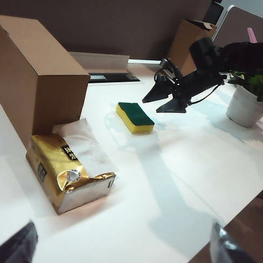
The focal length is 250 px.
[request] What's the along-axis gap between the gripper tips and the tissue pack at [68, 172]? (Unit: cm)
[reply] Close to 25.3 centimeters.
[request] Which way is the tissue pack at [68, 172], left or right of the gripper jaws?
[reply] I'm going with left.
